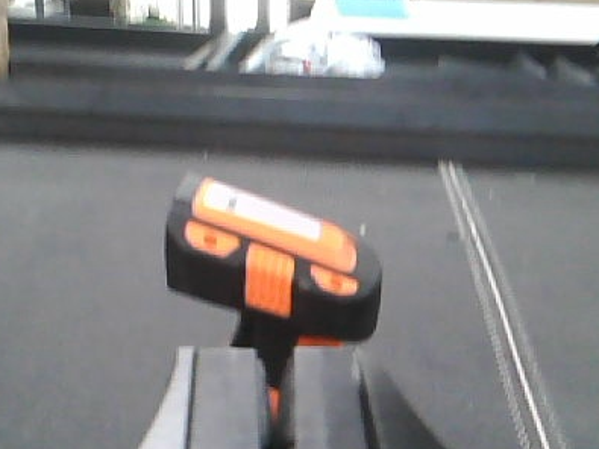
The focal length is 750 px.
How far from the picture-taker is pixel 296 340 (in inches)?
13.66

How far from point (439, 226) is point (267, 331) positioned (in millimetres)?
446

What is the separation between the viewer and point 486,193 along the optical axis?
33.44 inches

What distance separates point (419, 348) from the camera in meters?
0.567

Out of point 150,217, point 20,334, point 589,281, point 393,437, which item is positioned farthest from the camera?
point 150,217

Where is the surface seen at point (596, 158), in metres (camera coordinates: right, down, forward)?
(0.361, -0.081, 0.926)

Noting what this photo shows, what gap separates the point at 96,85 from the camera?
3.098 feet

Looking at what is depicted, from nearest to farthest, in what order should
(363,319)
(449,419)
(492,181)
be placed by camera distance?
(363,319) → (449,419) → (492,181)

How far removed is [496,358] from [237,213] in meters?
0.294

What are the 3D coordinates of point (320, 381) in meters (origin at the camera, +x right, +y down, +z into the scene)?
(0.003, 0.024, 0.114)

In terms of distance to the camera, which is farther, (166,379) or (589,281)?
(589,281)

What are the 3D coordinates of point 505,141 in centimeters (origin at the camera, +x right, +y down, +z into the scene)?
(25.1, -10.1, 92.3)

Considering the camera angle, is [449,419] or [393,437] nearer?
[393,437]

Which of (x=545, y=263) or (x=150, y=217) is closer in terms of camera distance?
(x=545, y=263)

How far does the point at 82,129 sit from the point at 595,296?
64.1cm

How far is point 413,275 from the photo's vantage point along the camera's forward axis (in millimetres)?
667

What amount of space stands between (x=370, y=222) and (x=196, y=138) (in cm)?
29.7

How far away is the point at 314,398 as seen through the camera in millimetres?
110

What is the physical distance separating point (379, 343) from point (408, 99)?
430mm

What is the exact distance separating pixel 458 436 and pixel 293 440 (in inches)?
16.03

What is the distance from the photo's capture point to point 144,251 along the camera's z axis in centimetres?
69.0

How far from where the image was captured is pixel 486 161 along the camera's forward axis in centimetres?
93.5

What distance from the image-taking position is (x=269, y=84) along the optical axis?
1.119 m
